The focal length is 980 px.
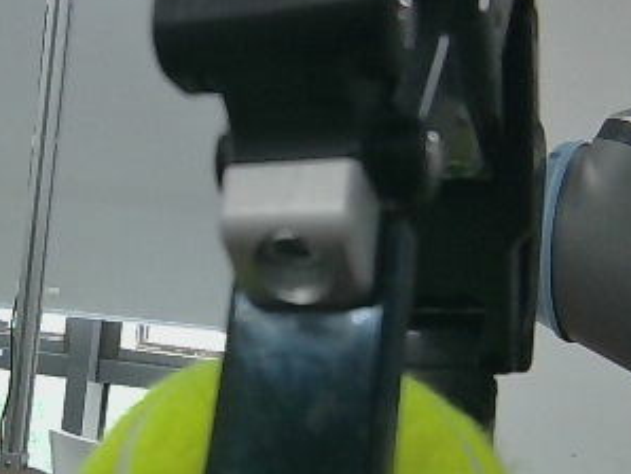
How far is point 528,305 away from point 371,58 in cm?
13.8

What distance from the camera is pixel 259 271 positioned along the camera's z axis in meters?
0.123

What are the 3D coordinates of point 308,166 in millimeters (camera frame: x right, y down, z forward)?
(-1, -9, 123)

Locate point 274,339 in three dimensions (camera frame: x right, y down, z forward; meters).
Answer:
(-0.005, 0.013, 0.124)

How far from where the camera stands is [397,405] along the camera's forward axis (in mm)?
123

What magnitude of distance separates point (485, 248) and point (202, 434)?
0.393 feet

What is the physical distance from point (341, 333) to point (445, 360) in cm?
12.4

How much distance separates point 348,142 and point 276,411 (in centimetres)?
3.5

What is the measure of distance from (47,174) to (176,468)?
133.6cm

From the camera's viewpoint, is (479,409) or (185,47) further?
(479,409)

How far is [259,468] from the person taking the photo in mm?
121

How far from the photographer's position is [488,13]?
16.3cm

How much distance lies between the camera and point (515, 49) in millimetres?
220

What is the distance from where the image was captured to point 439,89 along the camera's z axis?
0.149 meters

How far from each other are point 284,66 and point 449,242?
0.114 m

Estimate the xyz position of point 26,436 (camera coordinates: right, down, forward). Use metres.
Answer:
(-0.420, 0.291, 1.381)

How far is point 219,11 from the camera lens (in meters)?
0.122

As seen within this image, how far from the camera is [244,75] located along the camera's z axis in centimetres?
12.6

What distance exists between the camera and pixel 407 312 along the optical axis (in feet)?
0.418
